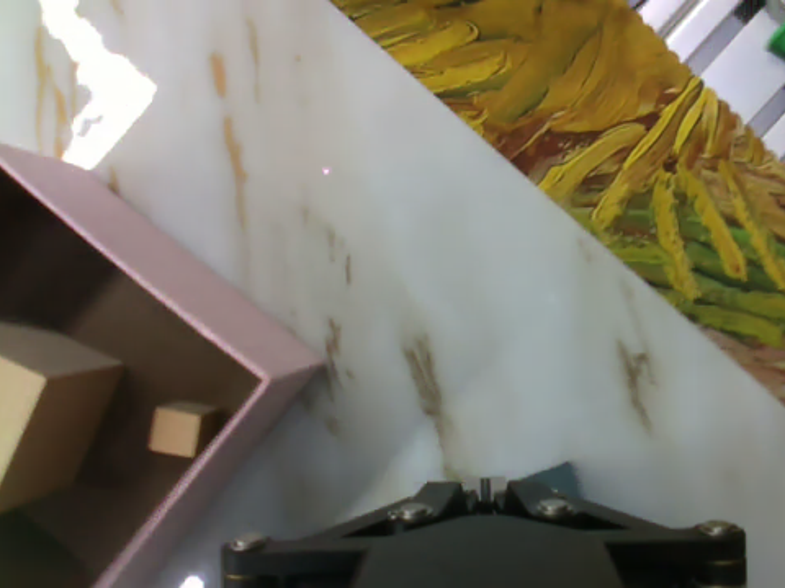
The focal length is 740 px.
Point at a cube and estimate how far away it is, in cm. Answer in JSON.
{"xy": [180, 428], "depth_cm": 31.6}
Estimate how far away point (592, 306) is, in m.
0.334
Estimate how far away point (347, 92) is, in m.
0.337
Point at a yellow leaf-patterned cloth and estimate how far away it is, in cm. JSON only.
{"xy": [656, 182], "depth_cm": 33.2}
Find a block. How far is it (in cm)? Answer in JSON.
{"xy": [26, 409], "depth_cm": 28.0}
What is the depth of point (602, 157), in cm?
33.4
